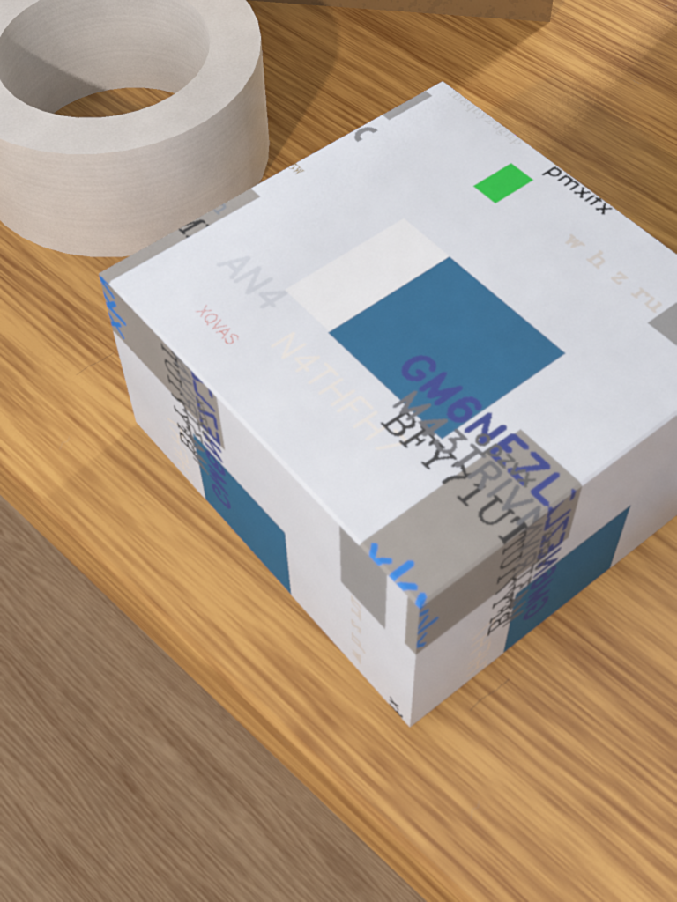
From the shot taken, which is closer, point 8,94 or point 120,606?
point 120,606

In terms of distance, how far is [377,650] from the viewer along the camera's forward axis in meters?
0.324

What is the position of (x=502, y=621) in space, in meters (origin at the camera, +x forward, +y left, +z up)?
(0.330, -0.044, -0.046)

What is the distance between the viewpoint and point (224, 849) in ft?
4.090

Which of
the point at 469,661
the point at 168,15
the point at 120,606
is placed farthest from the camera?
the point at 168,15

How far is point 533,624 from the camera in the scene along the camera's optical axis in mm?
352

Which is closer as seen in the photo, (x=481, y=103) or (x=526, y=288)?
(x=526, y=288)

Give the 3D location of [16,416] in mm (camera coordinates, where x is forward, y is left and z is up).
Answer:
(403, 105, 11)

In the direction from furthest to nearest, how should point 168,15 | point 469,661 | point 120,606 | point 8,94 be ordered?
point 168,15
point 8,94
point 120,606
point 469,661

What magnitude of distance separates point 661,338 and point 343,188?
0.334ft

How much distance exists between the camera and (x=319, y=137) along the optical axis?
478 millimetres

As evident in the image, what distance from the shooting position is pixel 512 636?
1.134 ft

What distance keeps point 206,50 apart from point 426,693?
0.259m

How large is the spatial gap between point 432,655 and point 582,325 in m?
0.096

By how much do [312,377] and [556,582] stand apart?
0.089m

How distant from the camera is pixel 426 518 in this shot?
29.4 cm

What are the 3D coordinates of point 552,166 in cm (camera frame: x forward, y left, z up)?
(36.3, -6.3, 8.4)

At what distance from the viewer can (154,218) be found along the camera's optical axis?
16.99 inches

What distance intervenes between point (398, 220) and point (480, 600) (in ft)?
0.373

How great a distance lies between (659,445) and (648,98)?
0.728 ft

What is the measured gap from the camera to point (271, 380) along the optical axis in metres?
0.319

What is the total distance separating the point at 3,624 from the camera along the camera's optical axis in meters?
1.396
